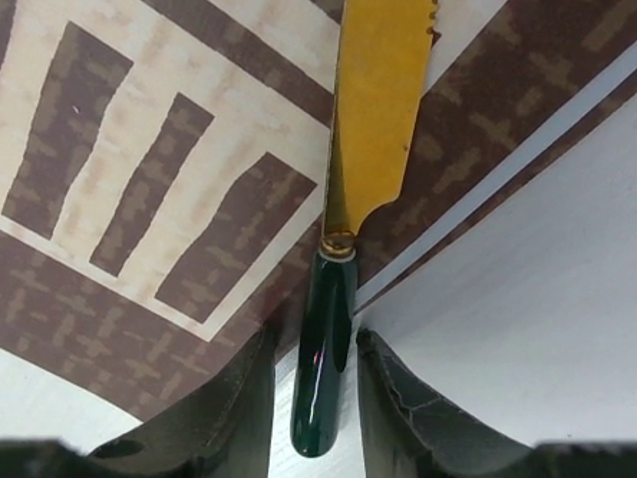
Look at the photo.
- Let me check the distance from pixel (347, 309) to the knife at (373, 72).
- 0.055 metres
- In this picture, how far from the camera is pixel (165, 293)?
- 0.144 metres
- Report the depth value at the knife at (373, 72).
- 0.100 metres
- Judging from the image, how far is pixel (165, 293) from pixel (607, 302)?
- 0.108 metres
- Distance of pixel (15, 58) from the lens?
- 0.110 metres
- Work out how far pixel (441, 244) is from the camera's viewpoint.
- 0.125 metres
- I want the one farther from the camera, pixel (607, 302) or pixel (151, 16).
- Pixel (607, 302)
